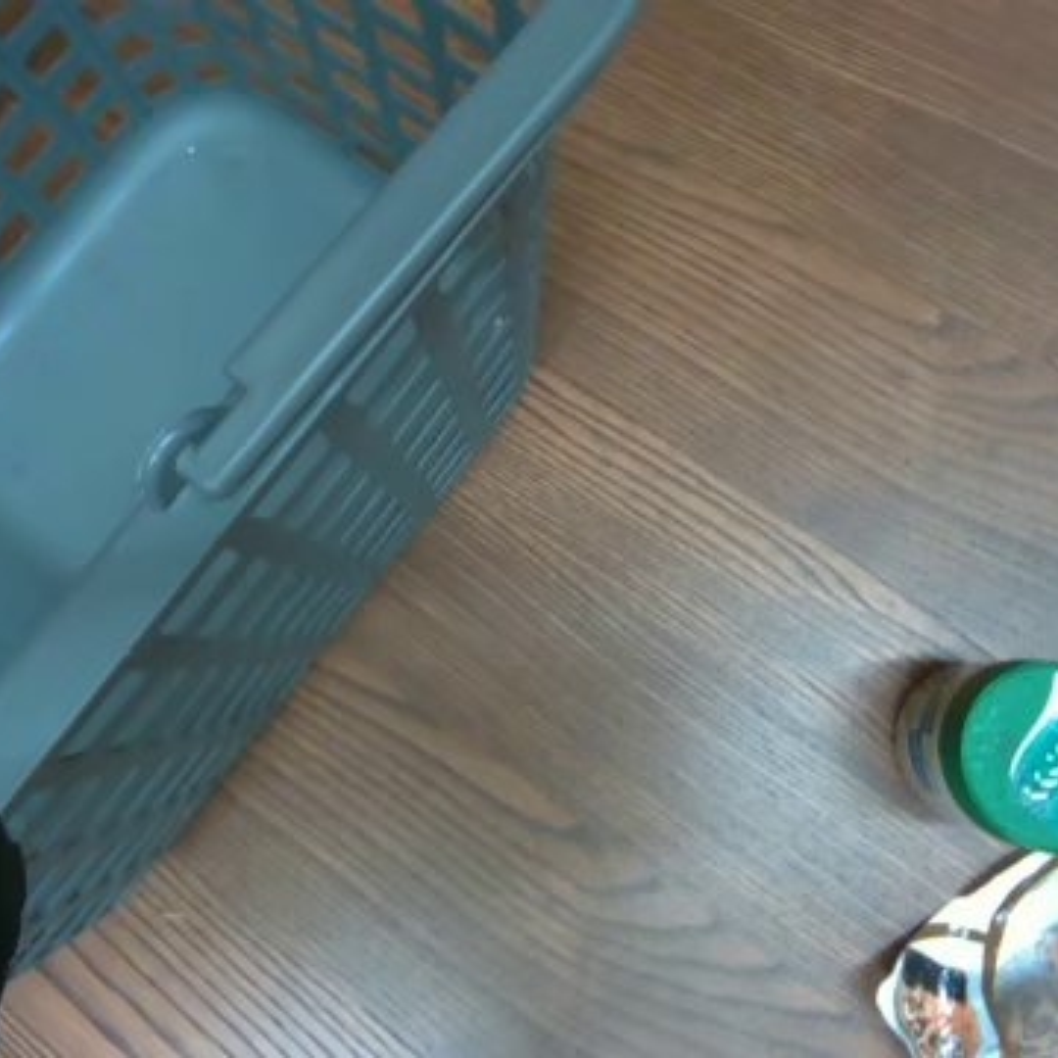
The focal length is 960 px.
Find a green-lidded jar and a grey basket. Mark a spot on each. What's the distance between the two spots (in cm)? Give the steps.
Green-lidded jar: pixel (1021, 733), depth: about 32.3 cm
Grey basket: pixel (69, 277), depth: about 44.5 cm
Difference in the image plane: about 42.7 cm
Depth difference = 44.5 - 32.3 = 12.2 cm
Straight-line distance = sqrt(difference in the image plane^2 + depth difference^2) = sqrt(42.7^2 + 12.2^2) = 44.4 cm
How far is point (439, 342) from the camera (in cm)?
27.6
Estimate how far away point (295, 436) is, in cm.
19.6
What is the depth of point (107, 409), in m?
0.433
